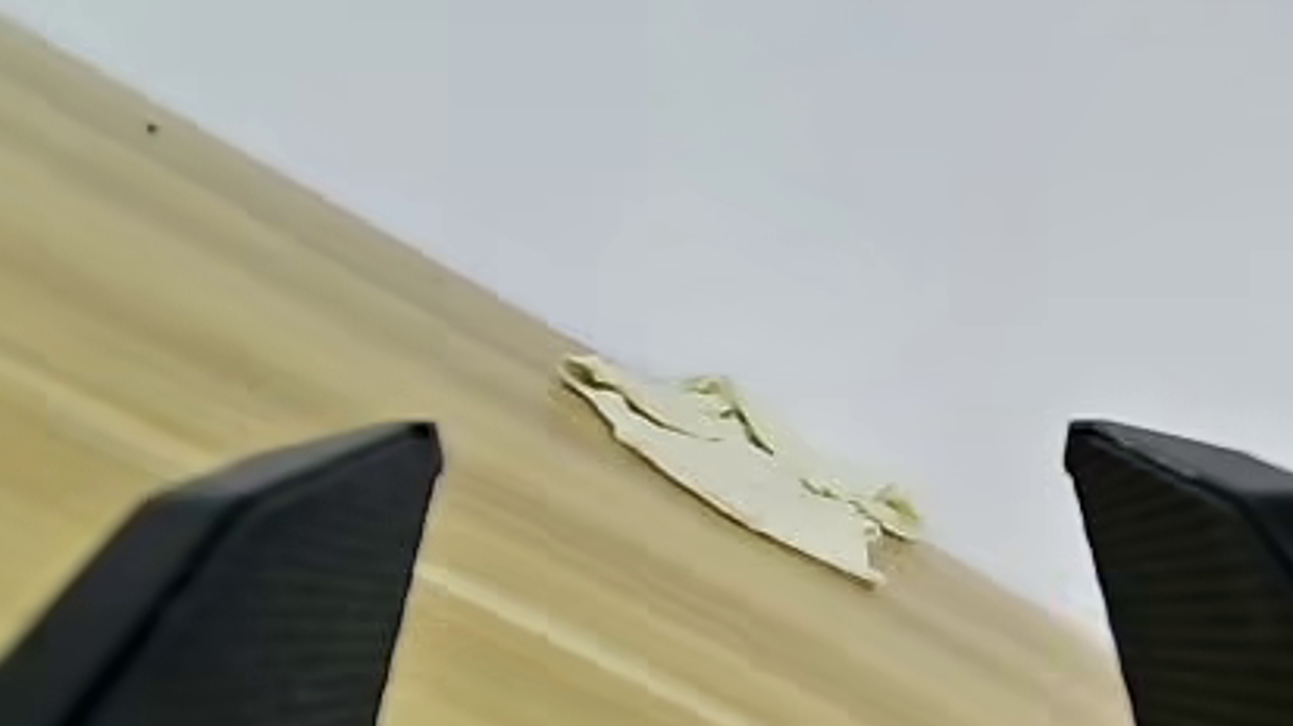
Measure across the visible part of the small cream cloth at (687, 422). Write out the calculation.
Actual size ≈ 21.4 cm
Edges: (583, 355), (876, 543)
Apparent size = √((876 - 583)² + (543 - 355)²) = 348 px
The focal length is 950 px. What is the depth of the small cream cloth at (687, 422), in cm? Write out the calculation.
Distance = focal length × actual size / apparent size = 950 × 21.4 / 348 = 58.4 cm
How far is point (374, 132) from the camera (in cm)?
57.3
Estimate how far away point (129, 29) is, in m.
0.548
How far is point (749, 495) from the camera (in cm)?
54.5
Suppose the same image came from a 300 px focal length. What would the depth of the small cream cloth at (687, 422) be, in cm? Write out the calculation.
Distance = focal length × actual size / apparent size = 300 × 21.4 / 348 = 18.4 cm
